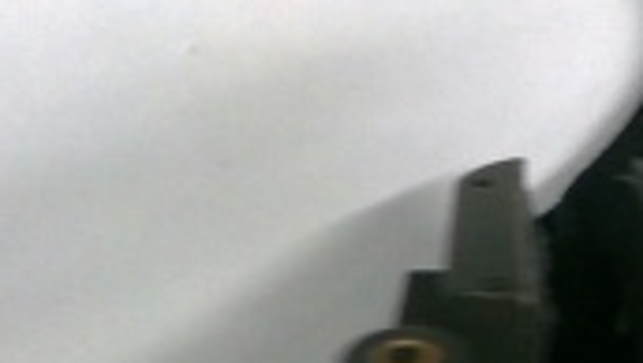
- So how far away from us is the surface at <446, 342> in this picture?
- Around 69 mm
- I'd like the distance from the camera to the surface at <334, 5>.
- Around 135 mm
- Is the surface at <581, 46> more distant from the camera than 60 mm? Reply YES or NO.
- YES
